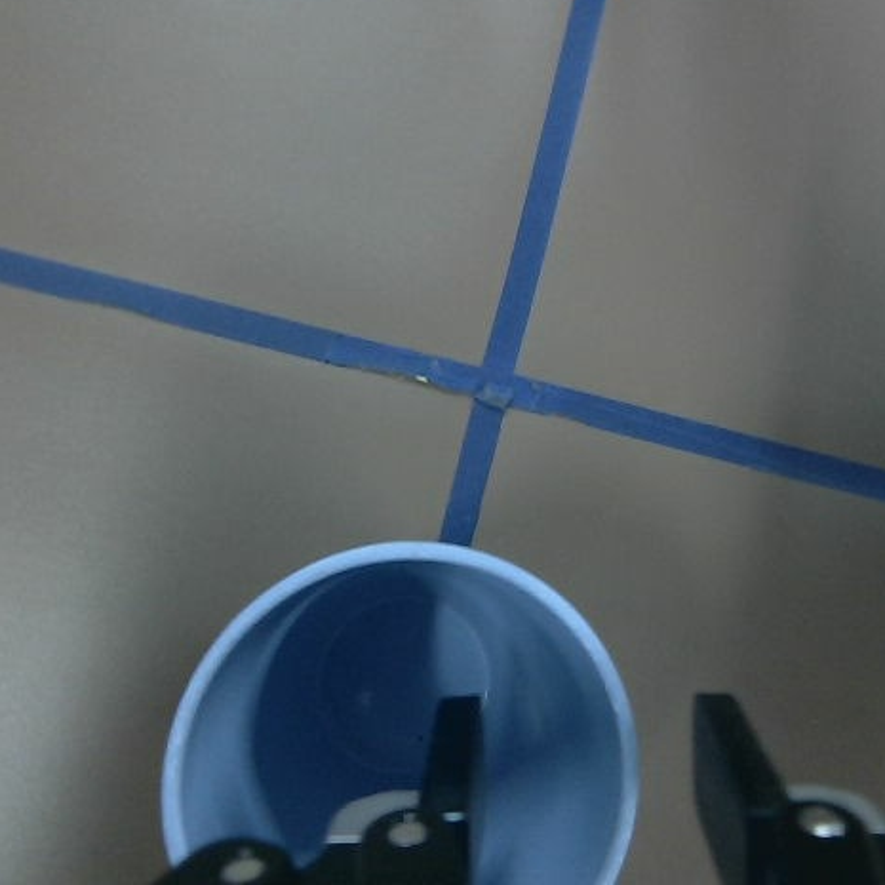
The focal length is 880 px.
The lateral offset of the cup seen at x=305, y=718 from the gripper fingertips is 3 in left.
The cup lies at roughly 9 in from the camera.
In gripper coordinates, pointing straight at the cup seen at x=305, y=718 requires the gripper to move down.
